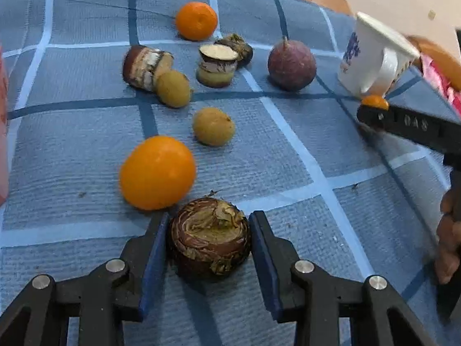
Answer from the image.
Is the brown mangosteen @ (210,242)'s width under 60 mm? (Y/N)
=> Y
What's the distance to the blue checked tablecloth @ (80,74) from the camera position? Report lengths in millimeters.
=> Roughly 201 mm from the viewpoint.
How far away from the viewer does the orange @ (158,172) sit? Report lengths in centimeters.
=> 12 cm from the camera.
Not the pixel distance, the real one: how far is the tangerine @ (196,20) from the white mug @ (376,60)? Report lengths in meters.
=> Roughly 0.21 m.
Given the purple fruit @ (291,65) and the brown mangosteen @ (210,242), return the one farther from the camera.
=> Probably the purple fruit.
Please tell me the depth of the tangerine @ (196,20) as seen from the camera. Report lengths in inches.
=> 10 in from the camera.
